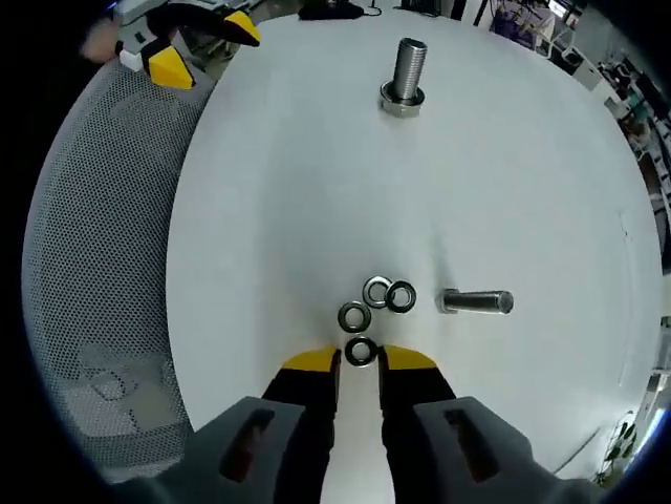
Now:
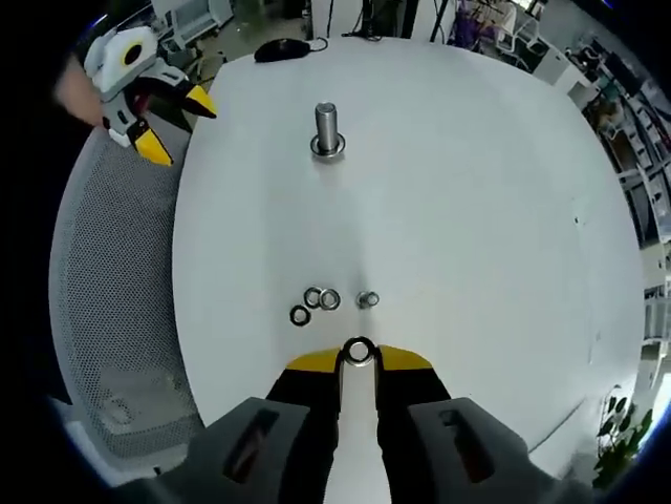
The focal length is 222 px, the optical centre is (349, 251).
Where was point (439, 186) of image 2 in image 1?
[521, 169]
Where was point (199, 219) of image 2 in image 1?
[216, 168]
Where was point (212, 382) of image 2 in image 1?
[208, 391]
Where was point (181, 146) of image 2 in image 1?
[205, 88]
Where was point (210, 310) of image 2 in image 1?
[214, 292]
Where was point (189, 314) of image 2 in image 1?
[184, 294]
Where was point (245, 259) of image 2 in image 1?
[275, 223]
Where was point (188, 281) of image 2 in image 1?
[188, 249]
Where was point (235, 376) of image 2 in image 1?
[242, 389]
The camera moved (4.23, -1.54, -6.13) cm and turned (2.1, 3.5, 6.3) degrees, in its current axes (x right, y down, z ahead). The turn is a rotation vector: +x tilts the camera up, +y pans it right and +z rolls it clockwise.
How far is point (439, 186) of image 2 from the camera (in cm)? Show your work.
In image 1: (521, 169)
Lens distortion: too large to triangulate
Estimated depth ≈ 22.3 cm
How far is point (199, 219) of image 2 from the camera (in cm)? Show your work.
In image 1: (216, 168)
Lens distortion: too large to triangulate
Estimated depth ≈ 20.9 cm
